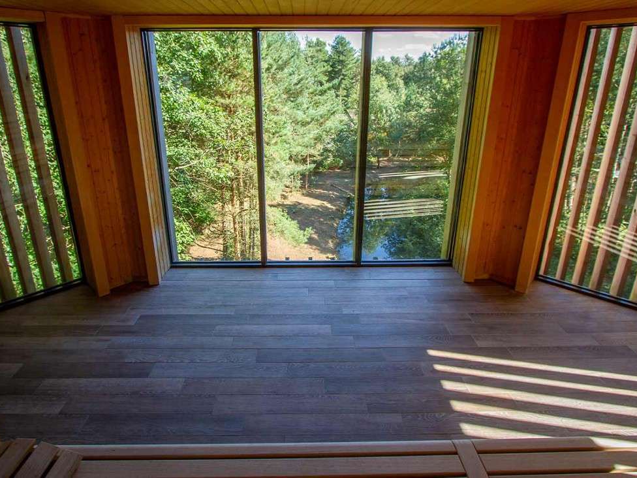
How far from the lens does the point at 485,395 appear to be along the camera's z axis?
2.46 meters

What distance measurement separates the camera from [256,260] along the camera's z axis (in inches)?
168

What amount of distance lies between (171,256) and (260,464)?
309 cm

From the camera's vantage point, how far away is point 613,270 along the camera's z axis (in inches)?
142

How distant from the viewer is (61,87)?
3018mm

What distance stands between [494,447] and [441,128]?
3.09m

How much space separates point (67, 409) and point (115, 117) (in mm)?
2374

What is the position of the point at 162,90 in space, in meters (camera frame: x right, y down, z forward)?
(-2.13, -2.01, 5.16)

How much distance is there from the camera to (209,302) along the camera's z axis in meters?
3.51

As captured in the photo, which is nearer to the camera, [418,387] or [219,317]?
[418,387]

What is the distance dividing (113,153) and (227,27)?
4.91 feet

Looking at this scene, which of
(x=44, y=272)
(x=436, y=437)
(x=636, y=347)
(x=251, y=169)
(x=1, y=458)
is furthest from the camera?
(x=251, y=169)

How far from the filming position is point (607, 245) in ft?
11.8

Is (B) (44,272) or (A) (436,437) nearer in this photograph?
(A) (436,437)

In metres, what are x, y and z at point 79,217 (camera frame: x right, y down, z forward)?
(-2.18, -0.20, 3.44)

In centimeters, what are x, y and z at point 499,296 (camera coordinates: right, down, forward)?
(171, 54, 370)

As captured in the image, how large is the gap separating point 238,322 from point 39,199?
2.14 m

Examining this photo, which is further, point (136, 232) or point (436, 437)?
point (136, 232)

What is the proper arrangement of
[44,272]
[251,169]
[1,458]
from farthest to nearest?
[251,169]
[44,272]
[1,458]

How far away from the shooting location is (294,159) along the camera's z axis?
4743mm

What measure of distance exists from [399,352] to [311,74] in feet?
10.1

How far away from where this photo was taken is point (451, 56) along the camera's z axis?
3680 millimetres

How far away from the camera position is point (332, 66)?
161 inches
